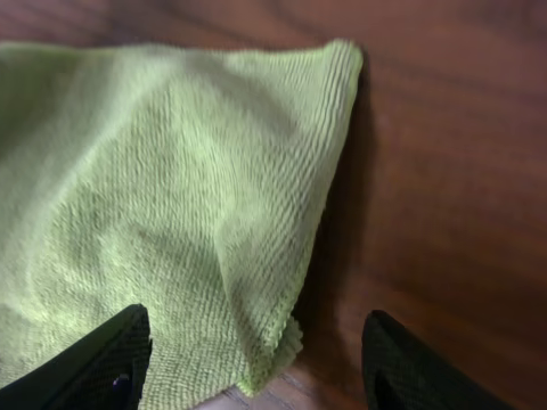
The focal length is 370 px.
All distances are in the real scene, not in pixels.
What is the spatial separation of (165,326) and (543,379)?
12.1 cm

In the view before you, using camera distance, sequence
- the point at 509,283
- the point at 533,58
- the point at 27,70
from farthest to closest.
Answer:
1. the point at 27,70
2. the point at 533,58
3. the point at 509,283

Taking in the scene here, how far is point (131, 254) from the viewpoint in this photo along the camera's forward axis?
0.152 metres

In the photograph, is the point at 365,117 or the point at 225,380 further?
the point at 365,117

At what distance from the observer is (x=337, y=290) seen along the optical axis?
0.134m

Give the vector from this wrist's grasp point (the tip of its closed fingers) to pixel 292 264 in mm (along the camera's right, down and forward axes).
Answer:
(11, -15, 29)

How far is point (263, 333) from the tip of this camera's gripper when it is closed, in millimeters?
25

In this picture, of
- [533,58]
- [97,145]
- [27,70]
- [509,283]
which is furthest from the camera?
[27,70]

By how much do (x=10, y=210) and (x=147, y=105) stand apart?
0.351ft

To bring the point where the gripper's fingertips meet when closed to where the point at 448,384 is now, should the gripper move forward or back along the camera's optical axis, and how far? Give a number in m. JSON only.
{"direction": "back", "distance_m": 0.033}

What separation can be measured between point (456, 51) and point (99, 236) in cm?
16.7

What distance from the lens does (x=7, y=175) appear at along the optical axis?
205 mm

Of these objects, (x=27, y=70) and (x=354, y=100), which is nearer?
(x=354, y=100)

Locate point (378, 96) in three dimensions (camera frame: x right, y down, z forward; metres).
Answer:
(0.043, -0.045, 0.153)

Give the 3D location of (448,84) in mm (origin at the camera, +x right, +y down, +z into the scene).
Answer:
(68, -47, 146)

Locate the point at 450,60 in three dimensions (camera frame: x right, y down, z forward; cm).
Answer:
(7.0, -5.7, 14.9)

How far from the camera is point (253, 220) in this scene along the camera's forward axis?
132 mm

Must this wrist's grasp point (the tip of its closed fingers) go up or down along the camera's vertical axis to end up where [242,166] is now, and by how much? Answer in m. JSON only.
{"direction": "up", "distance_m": 0.049}

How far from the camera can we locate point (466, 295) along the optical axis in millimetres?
122

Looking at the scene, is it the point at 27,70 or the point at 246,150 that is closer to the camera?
the point at 246,150

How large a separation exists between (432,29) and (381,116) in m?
0.045

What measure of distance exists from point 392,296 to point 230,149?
7.9 centimetres

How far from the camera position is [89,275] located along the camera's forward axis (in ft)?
0.517

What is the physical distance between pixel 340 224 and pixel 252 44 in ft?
0.336

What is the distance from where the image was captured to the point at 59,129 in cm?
20.5

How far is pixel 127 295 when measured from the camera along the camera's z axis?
0.149 m

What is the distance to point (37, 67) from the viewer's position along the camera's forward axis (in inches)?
8.55
